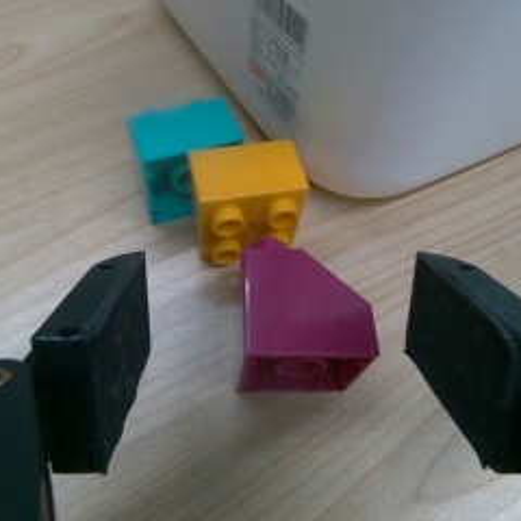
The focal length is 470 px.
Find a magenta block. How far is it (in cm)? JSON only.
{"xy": [309, 320], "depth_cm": 11.2}
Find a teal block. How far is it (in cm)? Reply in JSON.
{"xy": [172, 131], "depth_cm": 14.0}
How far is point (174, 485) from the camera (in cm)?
12.0
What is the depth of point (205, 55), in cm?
18.6
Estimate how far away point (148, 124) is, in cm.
14.1
